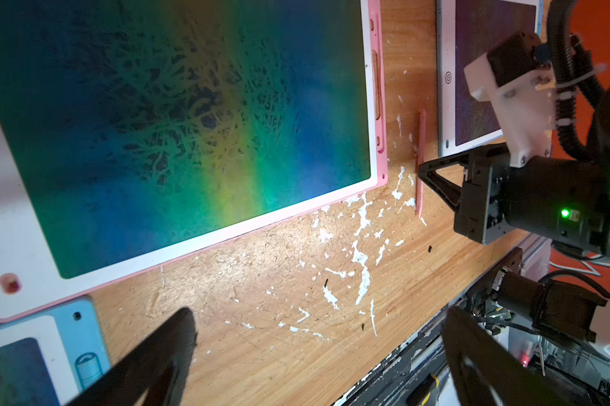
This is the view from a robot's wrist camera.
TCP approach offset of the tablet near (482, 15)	0.310 m
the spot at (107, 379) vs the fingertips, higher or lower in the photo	lower
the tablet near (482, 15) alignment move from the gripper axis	0.209 m to the right, then 0.120 m up
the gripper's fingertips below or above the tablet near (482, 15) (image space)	below
